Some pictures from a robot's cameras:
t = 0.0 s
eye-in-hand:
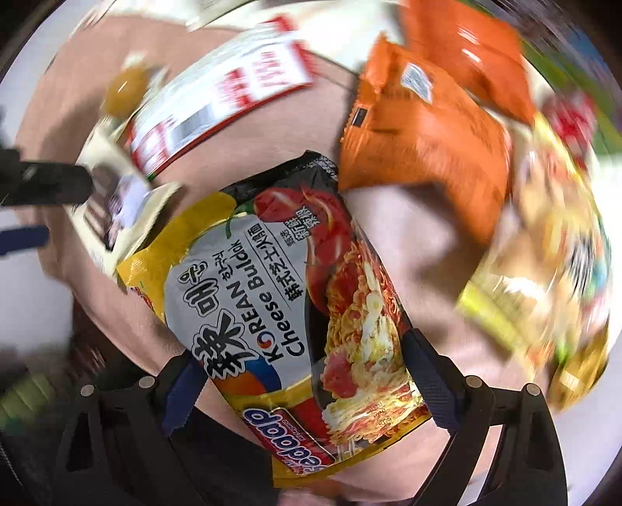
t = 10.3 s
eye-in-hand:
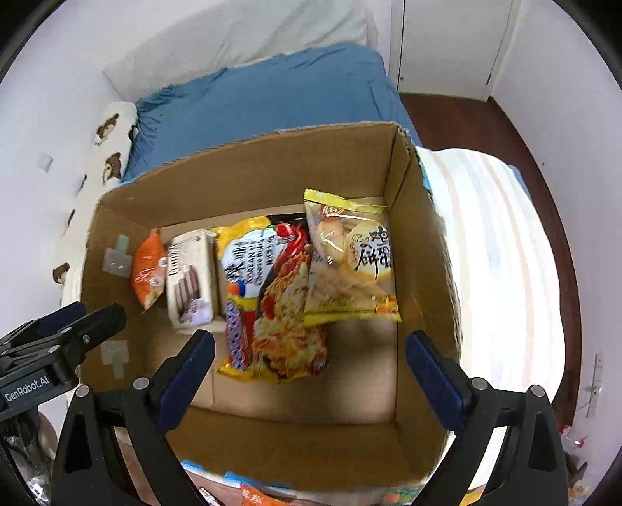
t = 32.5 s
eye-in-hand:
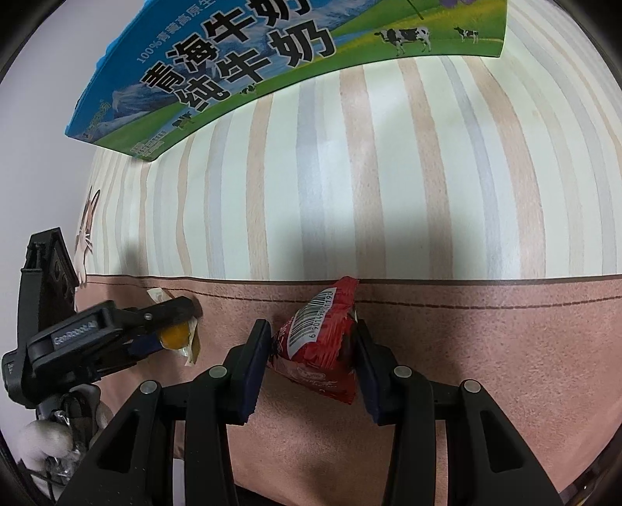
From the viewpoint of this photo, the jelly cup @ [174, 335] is 15.8 centimeters away.
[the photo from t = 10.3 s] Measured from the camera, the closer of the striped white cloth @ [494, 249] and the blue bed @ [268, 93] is the striped white cloth.
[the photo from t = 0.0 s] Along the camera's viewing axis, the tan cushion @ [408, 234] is 13.1 centimeters out.
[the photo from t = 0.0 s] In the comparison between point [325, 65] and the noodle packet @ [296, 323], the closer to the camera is the noodle packet @ [296, 323].
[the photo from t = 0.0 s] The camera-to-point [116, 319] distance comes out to 15.3 centimeters.
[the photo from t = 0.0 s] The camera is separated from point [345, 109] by 12.5 centimeters.
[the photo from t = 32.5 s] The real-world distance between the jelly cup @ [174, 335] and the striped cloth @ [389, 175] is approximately 18.2 centimeters.
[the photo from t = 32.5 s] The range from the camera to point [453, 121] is 9.7 centimeters.
